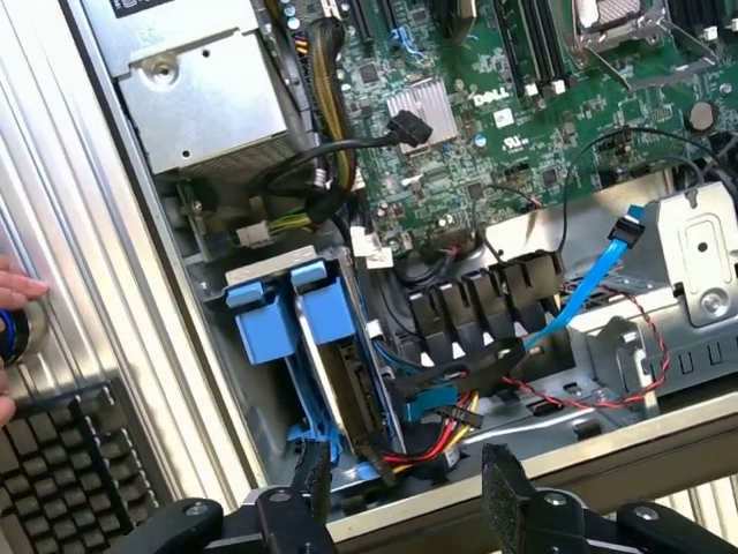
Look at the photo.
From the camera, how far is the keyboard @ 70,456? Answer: Looks like 35.4 cm.
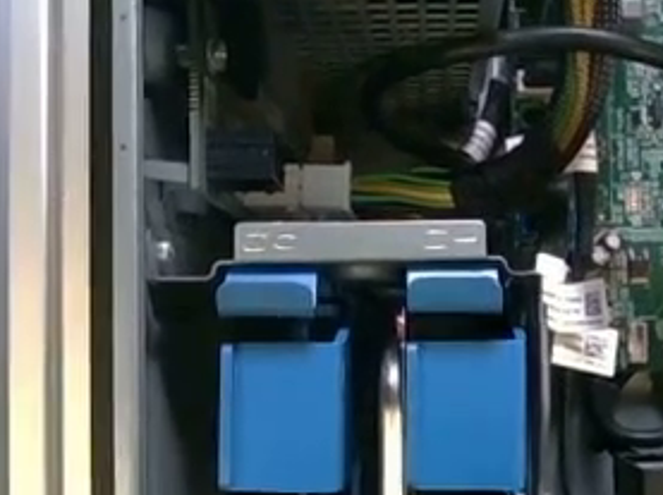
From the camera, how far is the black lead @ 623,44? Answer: Looks like 21.1 cm.
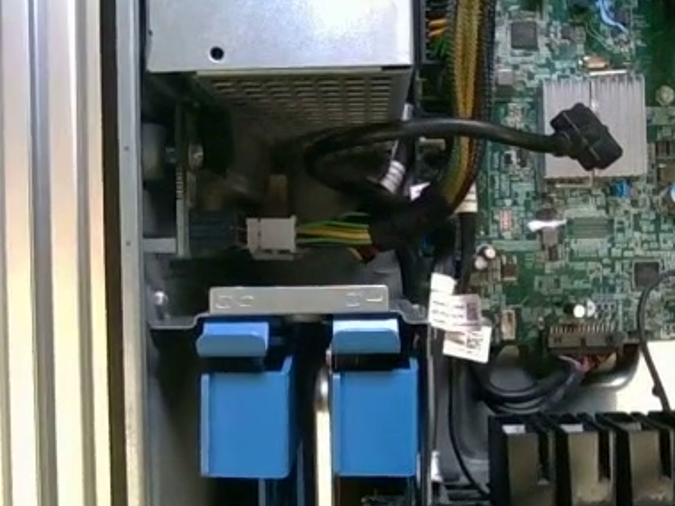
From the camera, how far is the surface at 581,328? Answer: Looks like 30.6 cm.
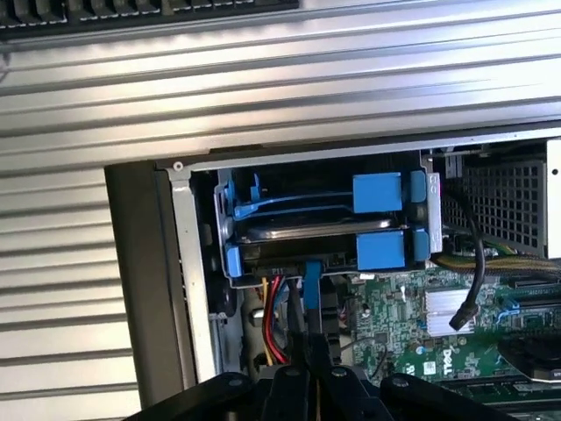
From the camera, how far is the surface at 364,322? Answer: Looks like 34.2 cm.
